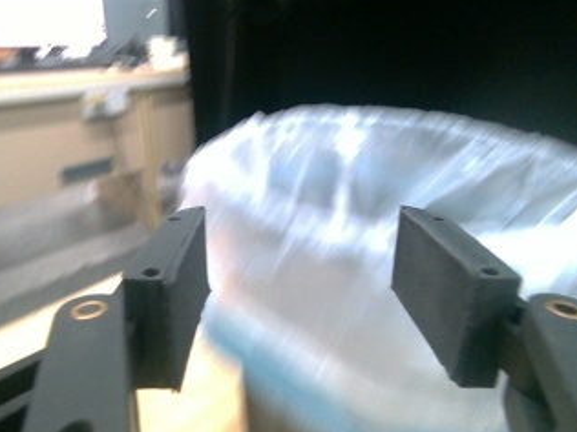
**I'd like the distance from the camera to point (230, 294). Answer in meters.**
0.18

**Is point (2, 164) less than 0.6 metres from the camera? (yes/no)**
no

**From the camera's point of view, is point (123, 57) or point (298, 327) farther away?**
point (123, 57)

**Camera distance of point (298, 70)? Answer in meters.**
1.49

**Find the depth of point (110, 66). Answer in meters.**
1.59

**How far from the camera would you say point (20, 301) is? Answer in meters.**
1.36

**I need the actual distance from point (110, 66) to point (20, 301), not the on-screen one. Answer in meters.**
0.98

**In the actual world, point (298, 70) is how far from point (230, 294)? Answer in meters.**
1.43

